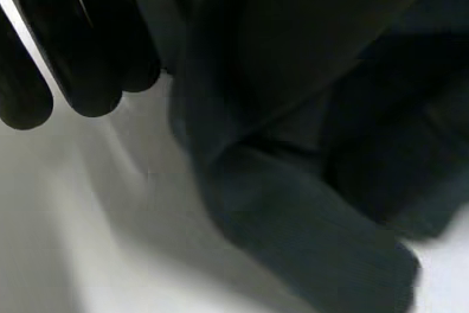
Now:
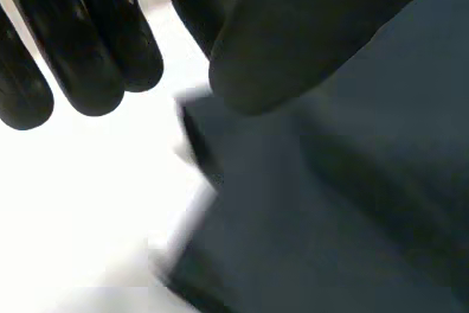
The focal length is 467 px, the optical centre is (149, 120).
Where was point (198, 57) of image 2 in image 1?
out of view
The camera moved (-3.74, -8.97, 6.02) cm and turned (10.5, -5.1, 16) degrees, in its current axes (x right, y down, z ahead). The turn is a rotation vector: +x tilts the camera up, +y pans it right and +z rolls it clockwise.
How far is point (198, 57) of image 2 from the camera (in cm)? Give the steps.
Same point in image 1: out of view, so can't triangulate
Depth ≈ 47.1 cm
